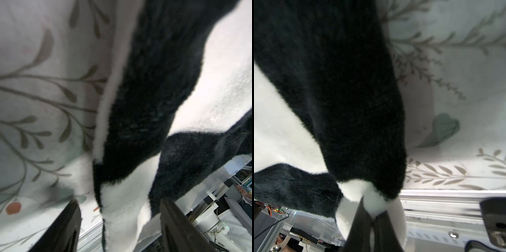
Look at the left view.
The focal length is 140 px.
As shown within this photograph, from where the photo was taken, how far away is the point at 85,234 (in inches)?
5.89

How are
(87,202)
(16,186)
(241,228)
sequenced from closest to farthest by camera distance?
(16,186) < (87,202) < (241,228)

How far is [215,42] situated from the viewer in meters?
0.062

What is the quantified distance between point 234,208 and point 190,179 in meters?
1.031

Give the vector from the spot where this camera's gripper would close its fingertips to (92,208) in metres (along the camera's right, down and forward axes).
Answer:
(-0.025, 0.017, 0.026)

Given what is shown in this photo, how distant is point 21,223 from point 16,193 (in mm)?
30

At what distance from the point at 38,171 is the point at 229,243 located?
123.2 cm

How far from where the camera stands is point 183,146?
0.102 metres

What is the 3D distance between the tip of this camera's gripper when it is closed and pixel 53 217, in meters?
0.048

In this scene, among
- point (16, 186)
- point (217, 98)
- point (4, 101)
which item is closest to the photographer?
point (4, 101)

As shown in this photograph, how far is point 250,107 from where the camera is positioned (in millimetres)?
109

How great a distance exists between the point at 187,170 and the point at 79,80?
0.109 m

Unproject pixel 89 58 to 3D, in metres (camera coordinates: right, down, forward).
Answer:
(-0.014, -0.023, 0.051)

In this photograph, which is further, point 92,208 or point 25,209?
point 92,208

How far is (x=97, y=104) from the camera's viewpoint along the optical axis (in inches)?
2.54

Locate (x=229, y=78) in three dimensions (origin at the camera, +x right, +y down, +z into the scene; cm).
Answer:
(5.8, -2.5, 8.3)

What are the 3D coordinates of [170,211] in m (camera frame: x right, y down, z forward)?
(0.024, 0.045, 0.080)

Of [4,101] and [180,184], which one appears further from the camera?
[180,184]

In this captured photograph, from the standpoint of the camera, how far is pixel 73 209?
0.264 feet

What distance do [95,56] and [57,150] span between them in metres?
0.044

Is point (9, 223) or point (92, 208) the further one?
point (92, 208)

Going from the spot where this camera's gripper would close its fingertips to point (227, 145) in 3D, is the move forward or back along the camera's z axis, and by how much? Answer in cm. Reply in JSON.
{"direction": "forward", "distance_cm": 5.3}

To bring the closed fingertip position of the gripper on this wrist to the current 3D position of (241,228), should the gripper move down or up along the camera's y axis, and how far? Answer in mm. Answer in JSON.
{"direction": "down", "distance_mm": 488}

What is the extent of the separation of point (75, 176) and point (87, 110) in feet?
0.143

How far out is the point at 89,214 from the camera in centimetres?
12.5

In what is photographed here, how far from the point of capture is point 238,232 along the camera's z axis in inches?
33.37

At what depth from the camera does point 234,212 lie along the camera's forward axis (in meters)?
0.868
